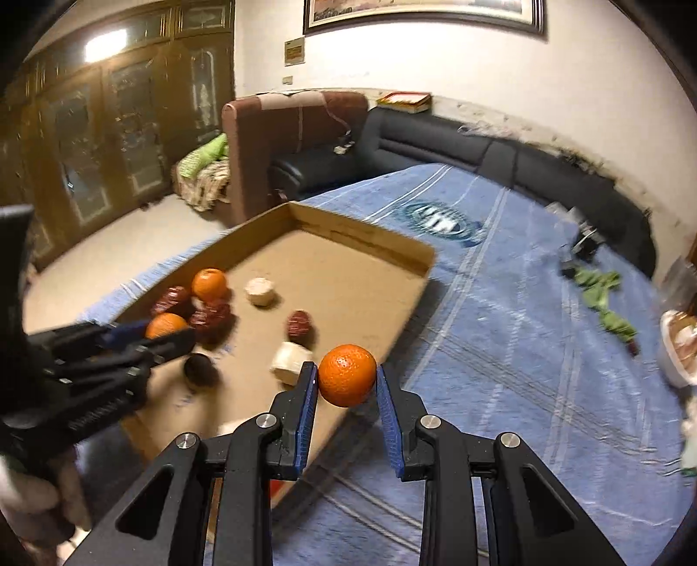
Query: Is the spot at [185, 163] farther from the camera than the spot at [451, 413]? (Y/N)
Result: Y
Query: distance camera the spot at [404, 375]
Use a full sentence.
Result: The camera is separated from the spot at [404, 375] by 20.3 cm.
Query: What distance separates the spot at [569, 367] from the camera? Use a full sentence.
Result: As far as I can tell, the spot at [569, 367] is 19.9 cm from the camera.
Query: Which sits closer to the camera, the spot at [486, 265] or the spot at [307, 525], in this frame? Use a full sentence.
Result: Of the spot at [486, 265] and the spot at [307, 525], the shallower in depth is the spot at [307, 525].
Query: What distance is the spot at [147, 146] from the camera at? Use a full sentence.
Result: From the viewpoint of this photo, the spot at [147, 146] is 202.1 cm away.
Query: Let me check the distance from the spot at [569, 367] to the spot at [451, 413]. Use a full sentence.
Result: The 3D distance between the spot at [569, 367] and the spot at [451, 413] comes to 15.5 cm.
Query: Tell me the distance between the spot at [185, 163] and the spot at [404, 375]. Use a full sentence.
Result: The spot at [404, 375] lies at a distance from the spot at [185, 163] of about 245.1 cm.
